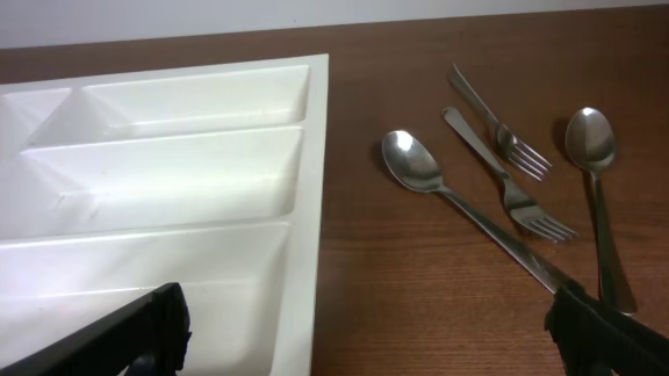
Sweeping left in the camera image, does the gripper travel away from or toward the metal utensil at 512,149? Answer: away from
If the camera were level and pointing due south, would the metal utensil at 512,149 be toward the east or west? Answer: west
